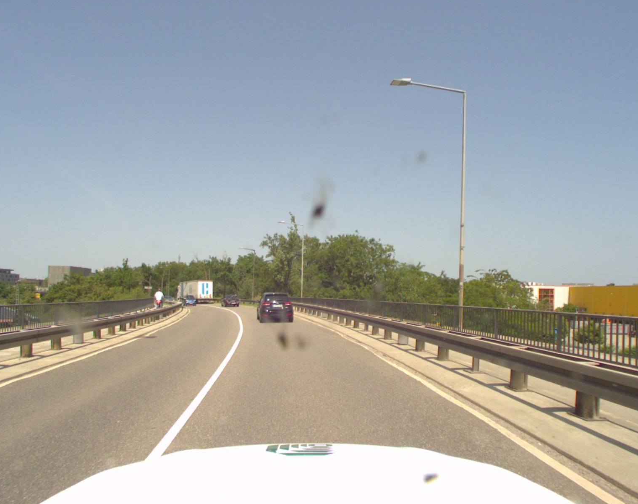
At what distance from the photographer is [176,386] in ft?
21.1

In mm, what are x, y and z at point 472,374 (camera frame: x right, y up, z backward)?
(2622, -2076, -6982)

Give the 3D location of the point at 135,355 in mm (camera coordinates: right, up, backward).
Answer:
(-4682, -2587, -9900)

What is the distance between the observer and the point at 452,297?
45.7 metres

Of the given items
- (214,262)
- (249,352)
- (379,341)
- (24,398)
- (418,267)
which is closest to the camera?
(24,398)

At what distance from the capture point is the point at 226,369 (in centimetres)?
790

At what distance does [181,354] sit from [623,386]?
29.1 ft

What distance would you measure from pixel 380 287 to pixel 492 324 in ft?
98.9

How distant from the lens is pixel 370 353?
32.5ft

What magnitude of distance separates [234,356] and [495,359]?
6.00 m

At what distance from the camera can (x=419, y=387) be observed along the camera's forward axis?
6.33 meters

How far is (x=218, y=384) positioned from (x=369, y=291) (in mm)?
36665

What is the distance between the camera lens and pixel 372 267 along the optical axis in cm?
4411

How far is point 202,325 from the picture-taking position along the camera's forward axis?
769 inches

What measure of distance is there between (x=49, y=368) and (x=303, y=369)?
5.32 metres

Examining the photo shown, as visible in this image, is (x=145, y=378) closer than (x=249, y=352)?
Yes

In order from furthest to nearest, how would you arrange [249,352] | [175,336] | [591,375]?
1. [175,336]
2. [249,352]
3. [591,375]

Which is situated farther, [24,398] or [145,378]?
[145,378]

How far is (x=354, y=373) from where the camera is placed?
756 cm

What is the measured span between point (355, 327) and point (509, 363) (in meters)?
10.7

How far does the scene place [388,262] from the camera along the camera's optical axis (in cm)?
4384

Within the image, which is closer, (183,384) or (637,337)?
(183,384)

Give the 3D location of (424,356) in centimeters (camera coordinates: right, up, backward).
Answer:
(231, -228, -899)
